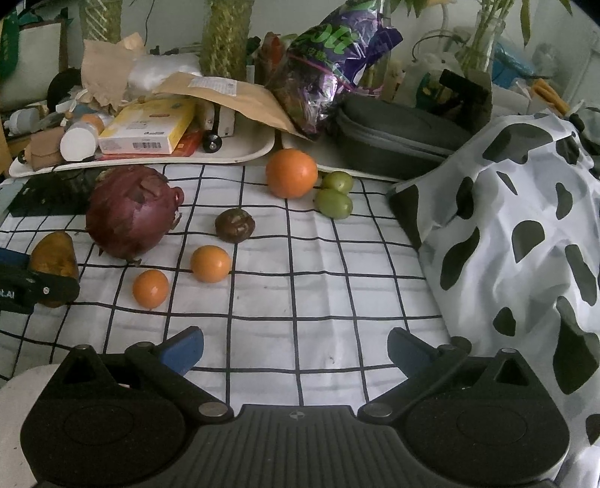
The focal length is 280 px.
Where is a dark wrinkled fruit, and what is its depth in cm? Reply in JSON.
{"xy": [235, 224], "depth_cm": 23.1}
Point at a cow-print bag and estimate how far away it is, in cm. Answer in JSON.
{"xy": [518, 244], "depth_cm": 20.1}
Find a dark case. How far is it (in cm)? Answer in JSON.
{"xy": [394, 135], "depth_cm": 26.9}
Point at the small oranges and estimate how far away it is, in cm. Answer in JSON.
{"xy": [151, 288], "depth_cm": 18.0}
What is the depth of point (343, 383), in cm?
17.8
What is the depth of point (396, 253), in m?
0.260
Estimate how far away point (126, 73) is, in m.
0.292
